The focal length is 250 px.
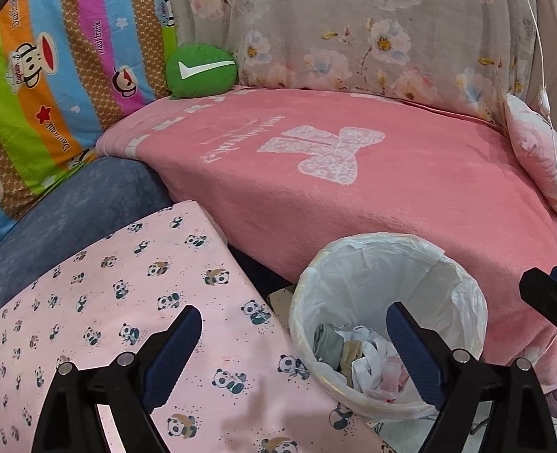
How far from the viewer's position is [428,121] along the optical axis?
1.972 ft

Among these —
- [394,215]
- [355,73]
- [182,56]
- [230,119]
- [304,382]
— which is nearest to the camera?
[304,382]

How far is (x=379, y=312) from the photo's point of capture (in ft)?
1.36

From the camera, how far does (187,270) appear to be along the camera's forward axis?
33.2 cm

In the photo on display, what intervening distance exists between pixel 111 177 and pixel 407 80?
40.62 inches

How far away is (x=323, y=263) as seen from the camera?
0.31m

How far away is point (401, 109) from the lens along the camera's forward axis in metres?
0.69

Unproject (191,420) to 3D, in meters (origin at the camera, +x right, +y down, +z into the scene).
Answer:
(-0.092, 0.192, 0.182)

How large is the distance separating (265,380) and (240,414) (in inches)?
1.78

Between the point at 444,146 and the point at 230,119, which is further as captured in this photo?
the point at 230,119

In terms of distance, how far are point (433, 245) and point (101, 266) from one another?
530mm

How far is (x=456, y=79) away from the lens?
1.864 ft

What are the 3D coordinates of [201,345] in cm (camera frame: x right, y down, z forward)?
(-8.9, 13.2, 24.9)

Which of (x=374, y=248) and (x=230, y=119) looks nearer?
(x=374, y=248)

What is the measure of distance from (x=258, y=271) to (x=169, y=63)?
105.8cm

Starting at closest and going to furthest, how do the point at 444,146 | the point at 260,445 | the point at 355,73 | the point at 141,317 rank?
1. the point at 260,445
2. the point at 141,317
3. the point at 444,146
4. the point at 355,73

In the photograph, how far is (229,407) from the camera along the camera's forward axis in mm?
194

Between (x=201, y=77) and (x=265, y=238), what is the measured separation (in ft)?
2.96

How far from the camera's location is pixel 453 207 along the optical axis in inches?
13.04

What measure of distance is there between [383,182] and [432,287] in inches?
7.43

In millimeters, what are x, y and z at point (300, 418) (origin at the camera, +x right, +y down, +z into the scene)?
(18, 180, 182)

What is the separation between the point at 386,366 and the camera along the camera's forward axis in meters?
0.36

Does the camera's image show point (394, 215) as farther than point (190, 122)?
No
